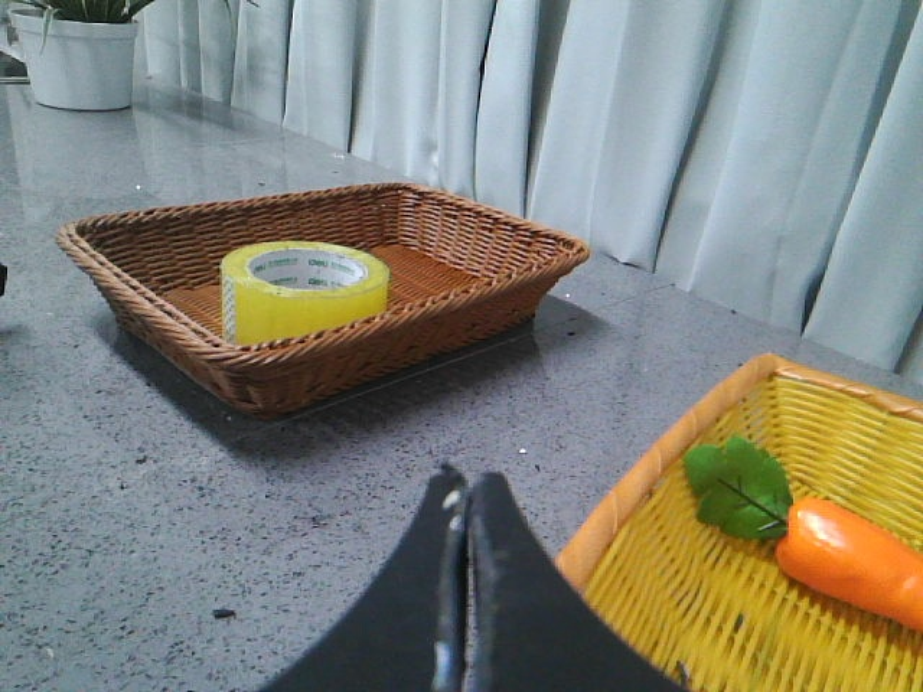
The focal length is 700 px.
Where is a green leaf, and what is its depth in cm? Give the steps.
Position in the image: (740, 488)
Opposite edges: (727, 439), (752, 540)
Span in pixels = sqrt((752 - 727)**2 + (540 - 439)**2) = 104 px
Physical span ~ 5.2 cm
Distance = focal length * physical span / span in pixels = 700 * 5.2 / 104 = 35.0 cm
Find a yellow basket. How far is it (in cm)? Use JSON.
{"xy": [651, 490], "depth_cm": 30.6}
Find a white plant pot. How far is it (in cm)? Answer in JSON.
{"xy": [81, 56], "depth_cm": 106.4}
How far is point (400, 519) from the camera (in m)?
0.356
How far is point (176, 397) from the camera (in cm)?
43.2
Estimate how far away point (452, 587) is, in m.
0.080
